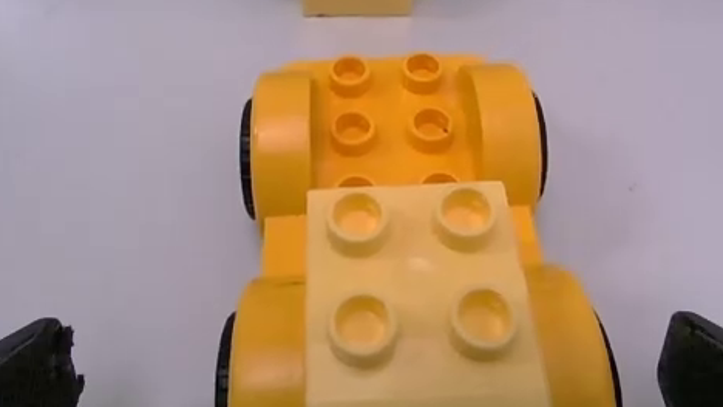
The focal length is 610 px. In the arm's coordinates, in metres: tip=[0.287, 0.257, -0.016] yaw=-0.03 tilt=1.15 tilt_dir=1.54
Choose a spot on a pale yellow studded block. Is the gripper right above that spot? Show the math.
Pale yellow studded block: pixel (408, 270)
Where the gripper would land: (367, 351)
Error right in the picture ~ 0.006 m
Error up in the picture ~ 0.007 m
Picture right, in the arm's axes = (cos(yaw), sin(yaw)) = (cos(-0.03), sin(-0.03)) = (1.000, -0.030)
Picture up, in the arm's axes = (-sin(yaw), cos(yaw)) = (0.030, 1.000)
Move = error right * picture right + error up * picture up = 0.006 * (1.000, -0.030) + 0.007 * (0.030, 1.000) = (0.006, 0.007) m
Goal = tip + move = (0.287, 0.257) + (0.006, 0.007) = (0.293, 0.264) m
Length of the move = sqrt(0.006**2 + 0.007**2) = 0.009 m
Lined up (within 0.02 m)? 0.009 < 0.02, so yes
